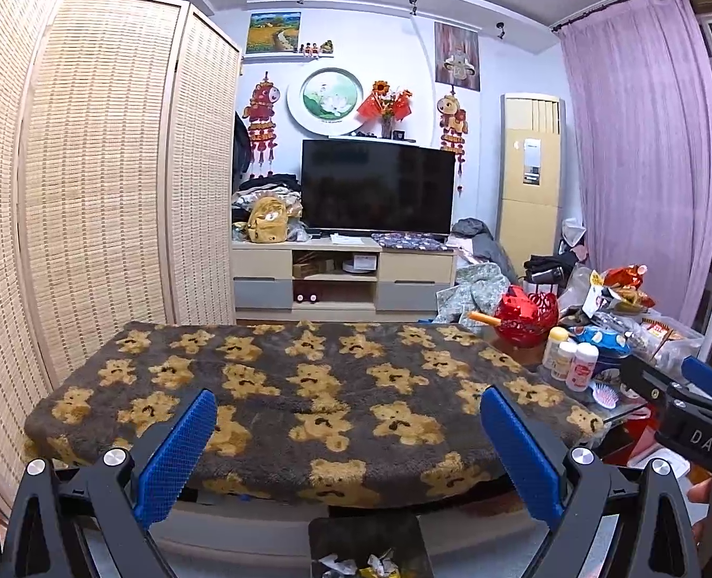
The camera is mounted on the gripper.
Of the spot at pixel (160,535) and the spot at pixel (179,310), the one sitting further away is the spot at pixel (179,310).
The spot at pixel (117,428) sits 40.5 cm from the camera.
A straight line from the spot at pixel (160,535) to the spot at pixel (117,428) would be 32.0 cm long.
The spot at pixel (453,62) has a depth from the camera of 205.8 cm.
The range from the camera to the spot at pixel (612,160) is 155.1 cm.
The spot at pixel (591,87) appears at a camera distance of 154.0 cm.
